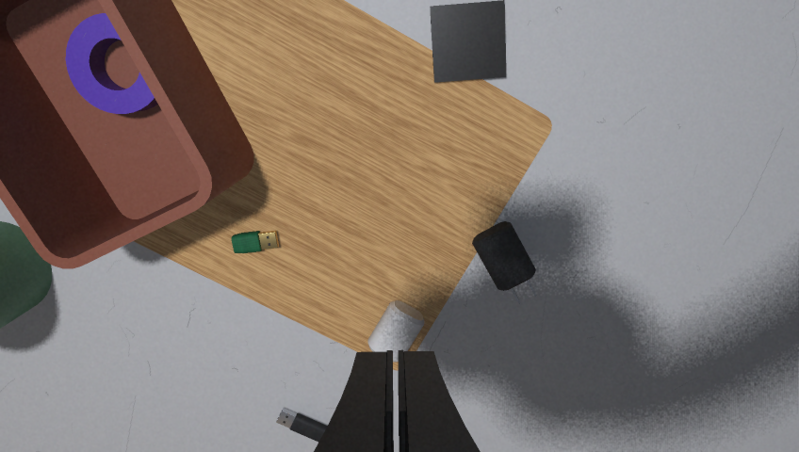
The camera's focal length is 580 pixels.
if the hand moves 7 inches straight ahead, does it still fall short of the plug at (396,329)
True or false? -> true
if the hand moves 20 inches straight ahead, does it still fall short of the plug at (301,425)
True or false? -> false
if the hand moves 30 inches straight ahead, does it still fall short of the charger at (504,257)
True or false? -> false
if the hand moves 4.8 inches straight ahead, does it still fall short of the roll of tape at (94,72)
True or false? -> true
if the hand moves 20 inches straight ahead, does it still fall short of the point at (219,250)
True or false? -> false
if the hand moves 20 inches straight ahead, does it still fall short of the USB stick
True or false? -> false
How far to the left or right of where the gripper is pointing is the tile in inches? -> 1.9 inches to the right, approximately.
